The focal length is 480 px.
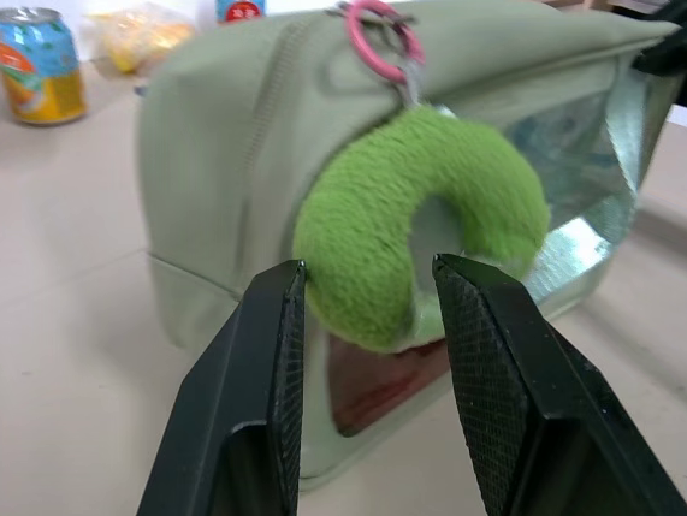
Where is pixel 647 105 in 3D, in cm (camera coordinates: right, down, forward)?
(15.0, -7.5, 23.2)

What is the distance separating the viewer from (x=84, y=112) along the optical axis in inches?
17.02

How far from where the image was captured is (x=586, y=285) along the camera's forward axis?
0.944 ft

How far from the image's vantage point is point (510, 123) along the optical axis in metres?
0.16

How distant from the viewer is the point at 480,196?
4.65 inches

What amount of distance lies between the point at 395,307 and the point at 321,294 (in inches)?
0.69

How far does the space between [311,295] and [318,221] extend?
0.059 feet

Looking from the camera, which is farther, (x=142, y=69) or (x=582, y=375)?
(x=142, y=69)

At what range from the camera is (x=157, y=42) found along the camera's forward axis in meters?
0.51

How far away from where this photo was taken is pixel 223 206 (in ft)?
0.46

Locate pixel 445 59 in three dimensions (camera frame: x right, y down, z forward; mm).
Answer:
(27, -53, 126)

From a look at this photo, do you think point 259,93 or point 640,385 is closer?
point 259,93

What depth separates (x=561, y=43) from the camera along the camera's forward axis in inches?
6.50

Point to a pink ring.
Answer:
[377,41]

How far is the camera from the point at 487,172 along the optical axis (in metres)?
0.12

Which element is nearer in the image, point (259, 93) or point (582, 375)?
point (582, 375)

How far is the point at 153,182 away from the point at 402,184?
0.09 m

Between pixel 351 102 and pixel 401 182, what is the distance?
0.073ft
